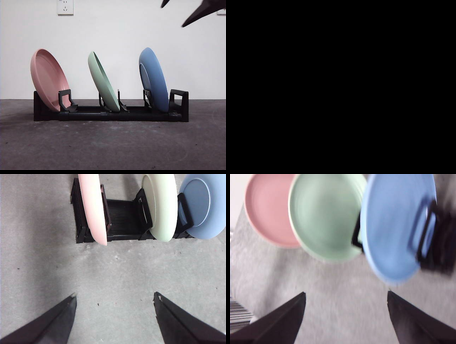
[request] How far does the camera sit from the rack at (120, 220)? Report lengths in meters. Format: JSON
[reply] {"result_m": 0.442}
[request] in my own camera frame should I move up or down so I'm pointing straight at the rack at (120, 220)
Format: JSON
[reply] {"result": "up"}
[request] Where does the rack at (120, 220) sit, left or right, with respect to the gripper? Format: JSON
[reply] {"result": "right"}
